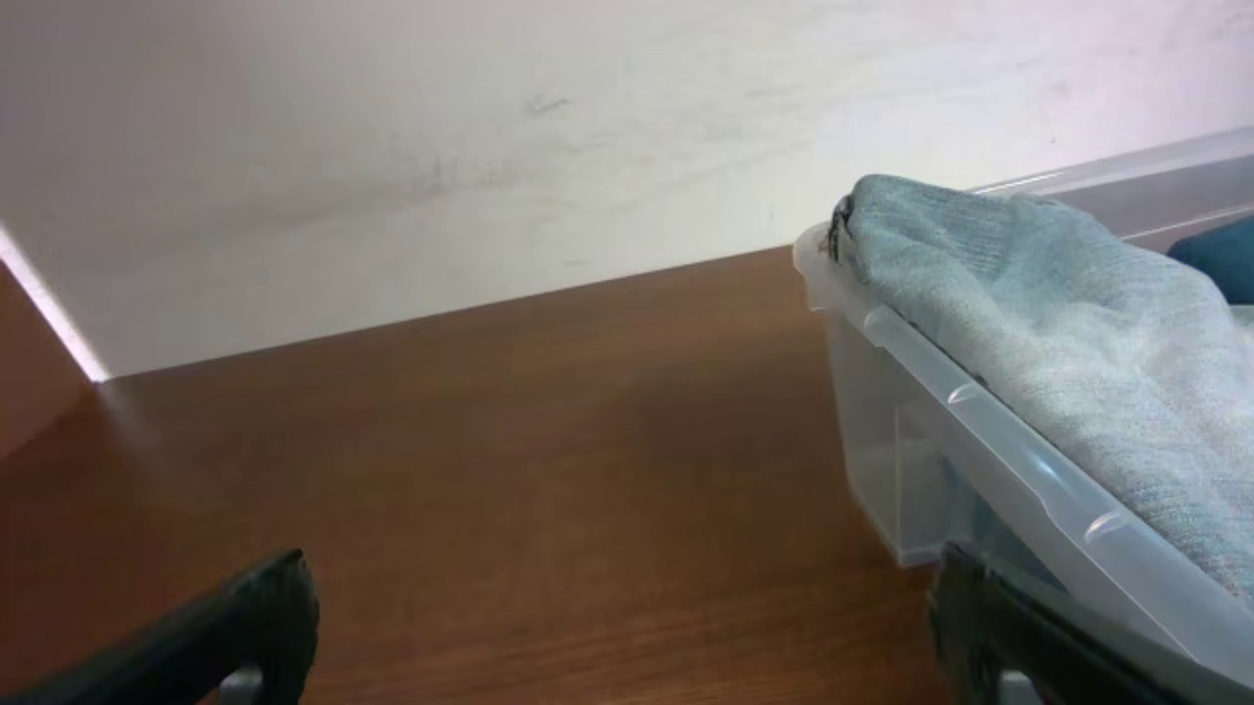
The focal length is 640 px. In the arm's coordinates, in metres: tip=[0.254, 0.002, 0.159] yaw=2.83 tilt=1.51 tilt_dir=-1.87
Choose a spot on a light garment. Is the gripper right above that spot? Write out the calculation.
Light garment: at (1059, 316)
Going straight down, the gripper lands: below the image
Gap right in the image ≈ 0.134 m
Gap up in the image ≈ 0.116 m
Image right, in the arm's axes = (cos(yaw), sin(yaw)) = (cos(2.83), sin(2.83)) = (-0.952, 0.307)
Image up, in the arm's axes = (-sin(yaw), cos(yaw)) = (-0.307, -0.952)
Move = gap right × image right + gap up × image up = 0.134 × (-0.952, 0.307) + 0.116 × (-0.307, -0.952) = (-0.163, -0.069) m
New position = tip + move = (0.254, 0.002) + (-0.163, -0.069) = (0.091, -0.067) m
Length of the move = √((-0.163)² + (-0.069)²) = 0.177 m
Lined up (within 0.02 m)? 0.177 ≥ 0.02, so no
